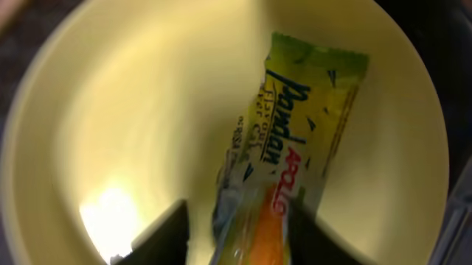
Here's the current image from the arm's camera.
Question: How much further along its pointing direction must the tool tip go to reach the level of the plate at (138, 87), in millimeters?
Answer: 37 mm

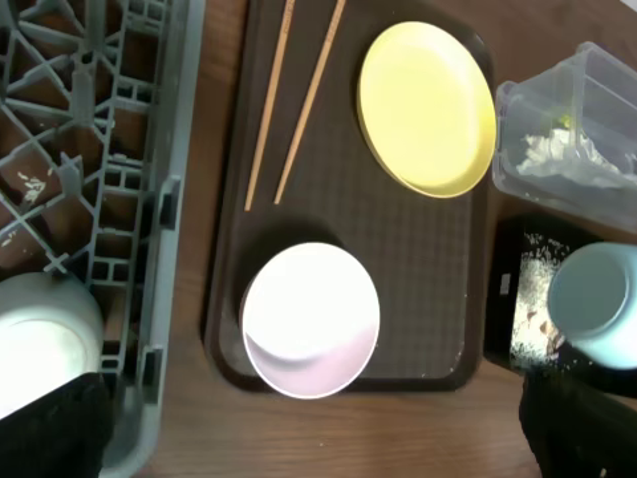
Question: How much further along its pointing direction must the tool tip go to reach the level of the black tray at (410, 234), in millimeters?
Answer: 330 mm

